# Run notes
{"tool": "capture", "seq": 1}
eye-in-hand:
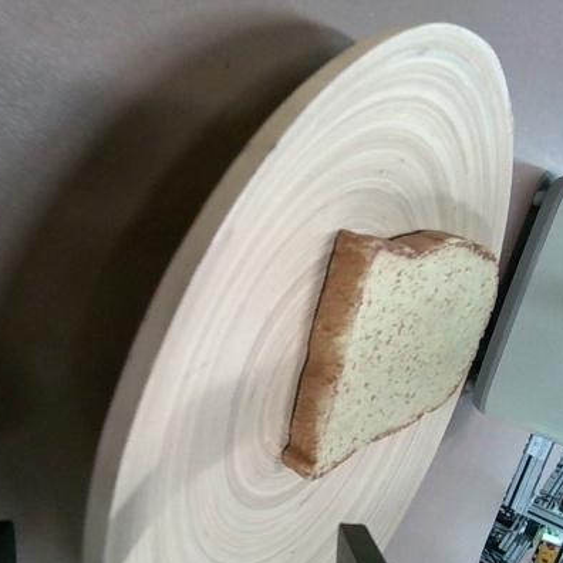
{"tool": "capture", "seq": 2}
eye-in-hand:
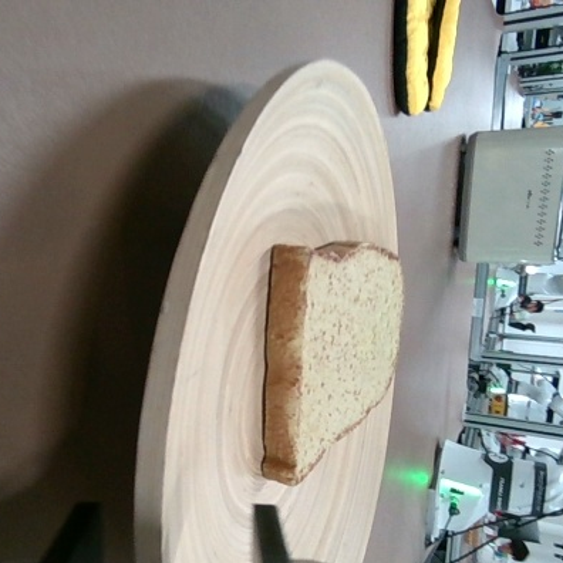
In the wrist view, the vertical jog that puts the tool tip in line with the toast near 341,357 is 4.4 centimetres up.
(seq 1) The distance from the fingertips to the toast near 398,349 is 14.6 centimetres.
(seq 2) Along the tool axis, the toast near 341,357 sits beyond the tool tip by 14.3 centimetres.
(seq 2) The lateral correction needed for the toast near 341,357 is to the right.
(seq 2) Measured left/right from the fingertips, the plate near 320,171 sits 6.4 centimetres right.
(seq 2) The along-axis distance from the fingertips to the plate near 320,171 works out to 11.7 centimetres.
